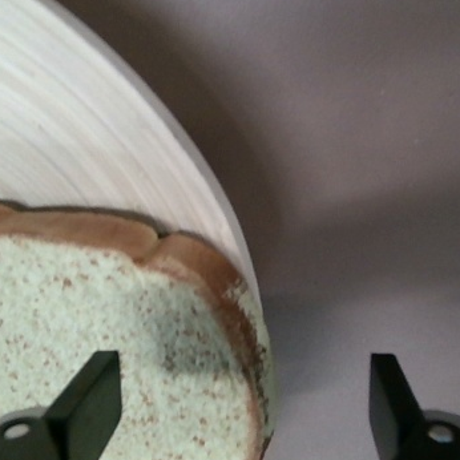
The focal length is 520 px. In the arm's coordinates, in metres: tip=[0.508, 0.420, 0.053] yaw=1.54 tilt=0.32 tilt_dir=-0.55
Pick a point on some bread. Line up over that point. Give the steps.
Bread: at (41, 289)
Spot straight below the gripper: (248, 371)
Gap right in the picture ≈ -0.073 m
Gap up in the picture ≈ 0.019 m
Picture right, in the arm's axes = (cos(yaw), sin(yaw)) = (cos(1.54), sin(1.54)) = (0.031, 1.000)
Picture up, in the arm's axes = (-sin(yaw), cos(yaw)) = (-1.000, 0.031)
Move = gap right × picture right + gap up × picture up = -0.073 × (0.031, 1.000) + 0.019 × (-1.000, 0.031) = (-0.021, -0.072) m
New position = tip + move = (0.508, 0.420) + (-0.021, -0.072) = (0.487, 0.348) m
Length of the move = √((-0.021)² + (-0.072)²) = 0.075 m
Already lined up (within 0.02 m)? 0.075 ≥ 0.02, so no
